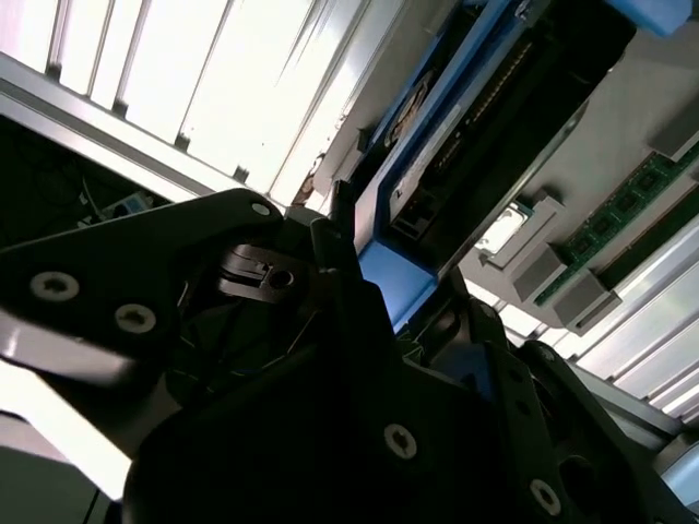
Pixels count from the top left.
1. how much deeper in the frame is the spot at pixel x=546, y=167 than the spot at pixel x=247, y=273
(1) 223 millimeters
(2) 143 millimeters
2
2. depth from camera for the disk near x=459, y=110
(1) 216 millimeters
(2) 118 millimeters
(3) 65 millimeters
2
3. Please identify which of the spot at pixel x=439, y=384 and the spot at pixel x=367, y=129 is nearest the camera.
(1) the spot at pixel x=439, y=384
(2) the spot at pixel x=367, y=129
1
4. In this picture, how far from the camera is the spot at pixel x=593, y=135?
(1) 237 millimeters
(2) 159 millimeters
1
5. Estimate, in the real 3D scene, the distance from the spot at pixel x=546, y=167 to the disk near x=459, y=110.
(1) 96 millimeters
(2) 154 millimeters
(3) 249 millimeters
2
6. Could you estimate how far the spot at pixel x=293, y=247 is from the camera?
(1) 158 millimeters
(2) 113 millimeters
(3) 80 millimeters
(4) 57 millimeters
2
